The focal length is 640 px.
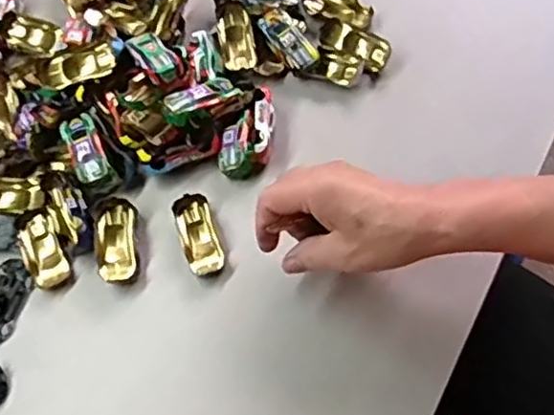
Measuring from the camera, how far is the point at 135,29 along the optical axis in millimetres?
574

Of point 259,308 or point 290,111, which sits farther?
point 290,111

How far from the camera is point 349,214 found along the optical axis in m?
0.38

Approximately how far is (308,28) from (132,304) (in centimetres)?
27.5

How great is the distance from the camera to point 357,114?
52.6cm

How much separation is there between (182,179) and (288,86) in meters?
0.12

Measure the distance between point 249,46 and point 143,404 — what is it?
0.983ft

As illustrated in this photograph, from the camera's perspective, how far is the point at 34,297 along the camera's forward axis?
1.628ft

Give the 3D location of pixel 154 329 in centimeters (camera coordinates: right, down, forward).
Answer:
(-9.0, 9.0, 47.7)

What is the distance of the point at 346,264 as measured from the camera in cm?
39.0

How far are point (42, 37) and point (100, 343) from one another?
11.35 inches

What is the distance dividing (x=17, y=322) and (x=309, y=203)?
25.1 cm

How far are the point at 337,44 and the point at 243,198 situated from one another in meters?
0.16

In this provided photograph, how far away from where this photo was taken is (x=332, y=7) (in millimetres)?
562

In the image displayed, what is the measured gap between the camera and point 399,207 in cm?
37.3

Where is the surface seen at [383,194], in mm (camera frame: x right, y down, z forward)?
(64, -8, 379)

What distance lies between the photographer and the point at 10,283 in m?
0.50

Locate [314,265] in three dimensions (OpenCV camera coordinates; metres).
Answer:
(0.025, 0.038, 0.415)

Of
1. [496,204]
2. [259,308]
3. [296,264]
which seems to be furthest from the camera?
[259,308]

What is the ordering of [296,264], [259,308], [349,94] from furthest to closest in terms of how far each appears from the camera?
[349,94], [259,308], [296,264]

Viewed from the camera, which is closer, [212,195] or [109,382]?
[109,382]

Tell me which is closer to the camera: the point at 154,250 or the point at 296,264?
the point at 296,264

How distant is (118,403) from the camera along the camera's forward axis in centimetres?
45.9
